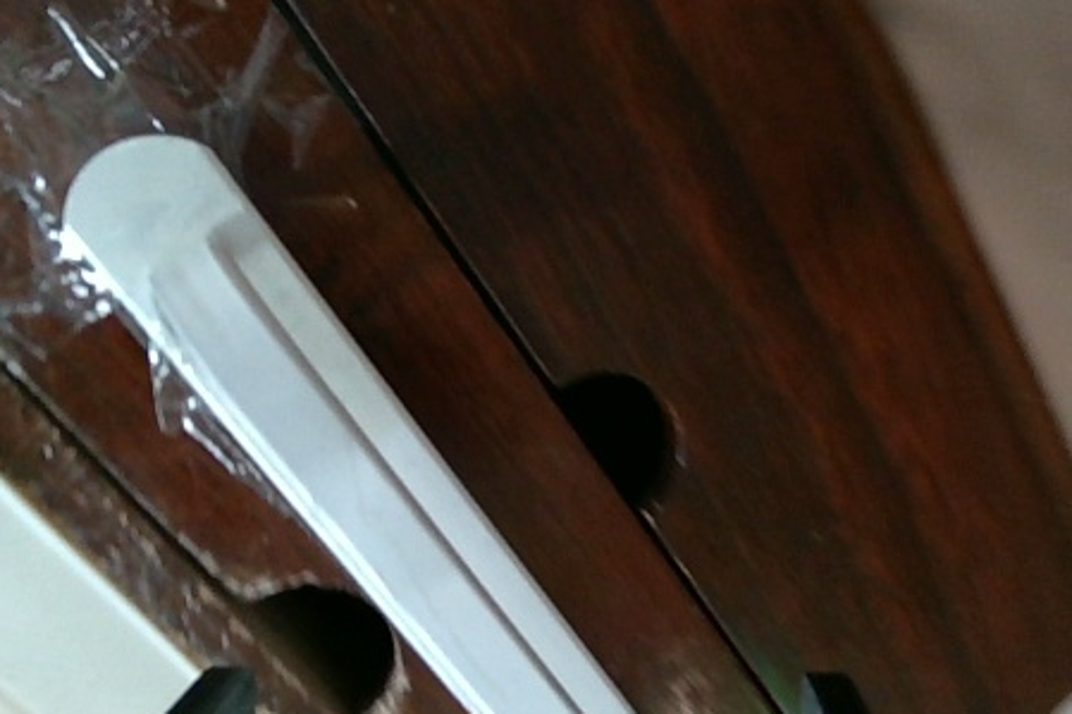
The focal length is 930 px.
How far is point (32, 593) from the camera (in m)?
0.18
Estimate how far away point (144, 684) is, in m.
0.20
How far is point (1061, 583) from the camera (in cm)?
29.1
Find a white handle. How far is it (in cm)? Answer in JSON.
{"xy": [173, 237], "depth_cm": 17.3}
